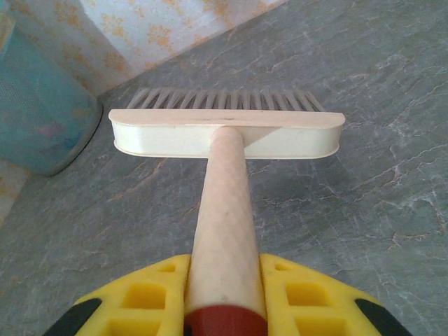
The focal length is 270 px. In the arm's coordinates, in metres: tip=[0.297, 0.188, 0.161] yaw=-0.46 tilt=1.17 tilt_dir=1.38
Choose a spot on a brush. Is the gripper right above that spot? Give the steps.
Brush: at (225, 133)
Where the gripper would land: (227, 268)
Error right in the picture ~ -0.012 m
Error up in the picture ~ 0.082 m
Picture right, in the arm's axes = (cos(yaw), sin(yaw)) = (cos(-0.46), sin(-0.46)) = (0.896, -0.444)
Picture up, in the arm's axes = (-sin(yaw), cos(yaw)) = (0.444, 0.896)
Move = error right * picture right + error up * picture up = -0.012 * (0.896, -0.444) + 0.082 * (0.444, 0.896) = (0.026, 0.079) m
Target = tip + move = (0.297, 0.188) + (0.026, 0.079) = (0.323, 0.267) m
Length of the move = sqrt(0.026**2 + 0.079**2) = 0.083 m
Lined up (within 0.02 m)? 0.083 >= 0.02, so no
